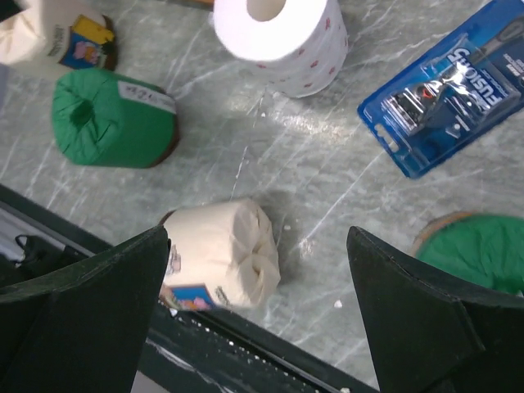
If the photo is revealed on screen with an upward wipe, which of the cream-wrapped roll at pixel column 223, row 265 or the blue packet at pixel column 463, row 88 shows up first?
The cream-wrapped roll.
Would a hand coming straight in from the left edge of the frame pass the blue packet at pixel column 463, row 88's horizontal position before reaching the cream-wrapped roll at pixel column 223, row 265's?
No.
For someone opposite the camera, to bring the blue packet at pixel column 463, row 88 closer to the cream-wrapped roll at pixel column 223, row 265, should I say move it to your left or right?
Right.
Would the green roll at pixel column 113, row 119 get closer to the centre if the camera's view shifted right?
No.
Does nudging the green roll at pixel column 113, row 119 toward the left edge of the picture mean closing in on the dotted white roll at pixel column 290, row 41 sideways?
No.
